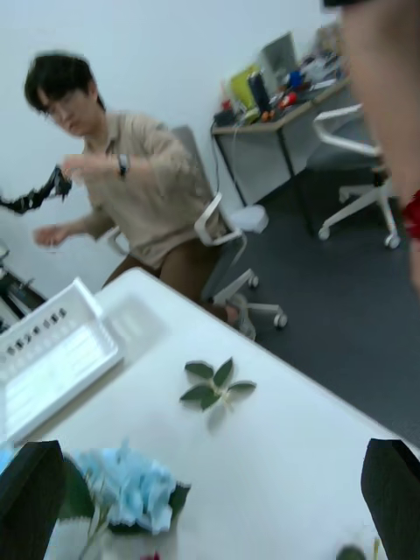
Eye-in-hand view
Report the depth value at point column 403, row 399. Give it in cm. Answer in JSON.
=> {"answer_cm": 117}
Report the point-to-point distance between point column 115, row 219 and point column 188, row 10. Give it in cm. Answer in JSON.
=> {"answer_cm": 154}
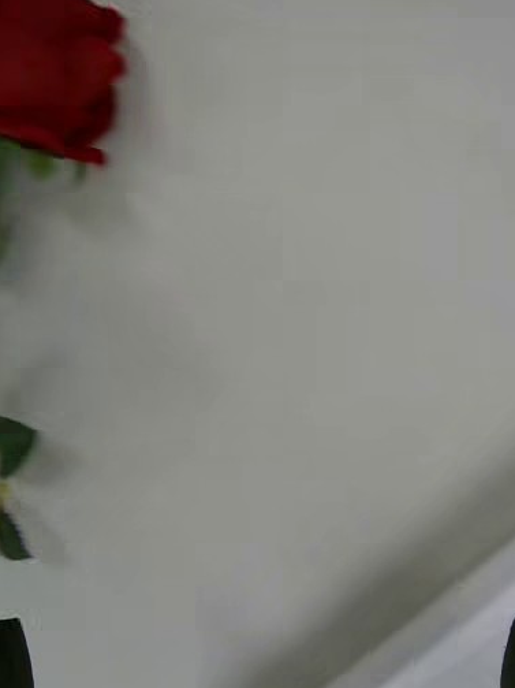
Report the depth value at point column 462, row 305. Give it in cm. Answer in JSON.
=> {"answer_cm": 24}
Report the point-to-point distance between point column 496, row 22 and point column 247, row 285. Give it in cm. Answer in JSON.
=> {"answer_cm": 15}
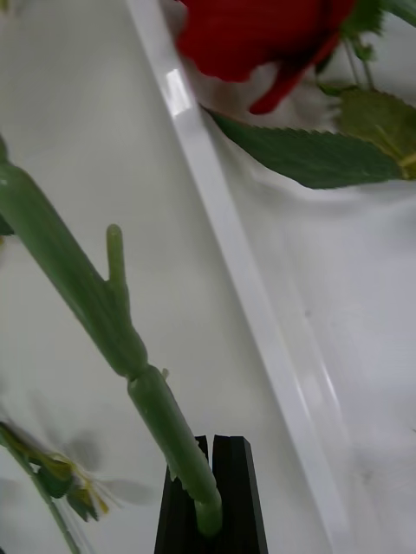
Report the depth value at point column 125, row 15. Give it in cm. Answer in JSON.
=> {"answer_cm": 17}
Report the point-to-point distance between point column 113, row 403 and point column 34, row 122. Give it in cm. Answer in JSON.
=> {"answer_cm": 20}
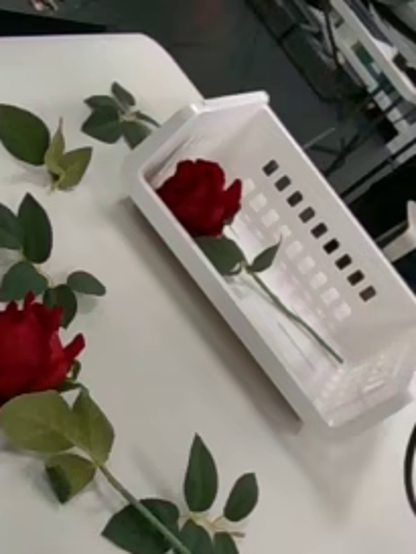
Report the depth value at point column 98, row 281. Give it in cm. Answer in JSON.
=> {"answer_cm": 69}
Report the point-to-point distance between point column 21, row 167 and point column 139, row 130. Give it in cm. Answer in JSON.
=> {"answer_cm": 26}
